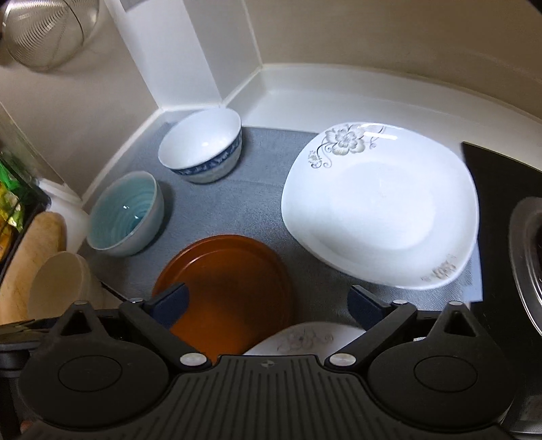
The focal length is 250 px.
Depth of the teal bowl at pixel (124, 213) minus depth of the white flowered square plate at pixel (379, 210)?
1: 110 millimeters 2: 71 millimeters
2
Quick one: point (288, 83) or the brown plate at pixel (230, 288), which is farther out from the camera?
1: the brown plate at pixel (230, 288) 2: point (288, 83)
2
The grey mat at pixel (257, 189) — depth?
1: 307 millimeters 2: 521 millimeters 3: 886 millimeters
1
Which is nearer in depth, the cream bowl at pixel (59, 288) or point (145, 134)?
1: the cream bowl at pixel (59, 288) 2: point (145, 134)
1
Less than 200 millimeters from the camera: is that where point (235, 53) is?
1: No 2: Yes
1
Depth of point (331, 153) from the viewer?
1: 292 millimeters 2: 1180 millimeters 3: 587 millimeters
1
